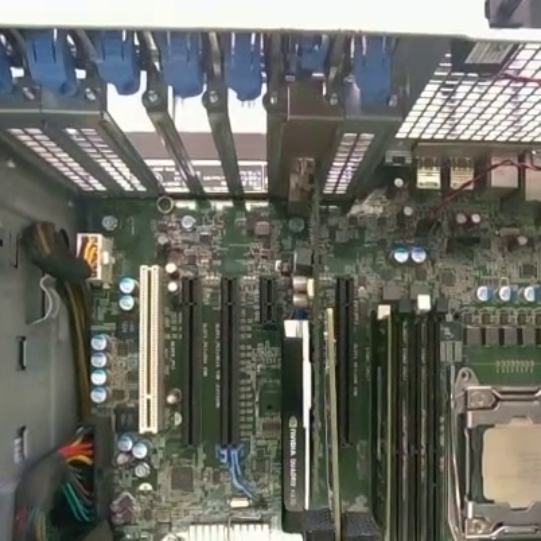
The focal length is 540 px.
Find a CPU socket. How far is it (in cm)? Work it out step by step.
Position in the image: (514, 447)
Endpoints: (516, 387), (519, 538)
Apparent span = √((519 − 516)² + (538 − 387)²) = 151 px
Actual span ≈ 8.2 cm
Depth = focal length × actual span ÷ apparent span = 540 × 8.2 ÷ 151 = 29.3 cm
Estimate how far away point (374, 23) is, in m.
0.140
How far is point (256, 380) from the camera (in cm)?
28.7
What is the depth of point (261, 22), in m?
0.138
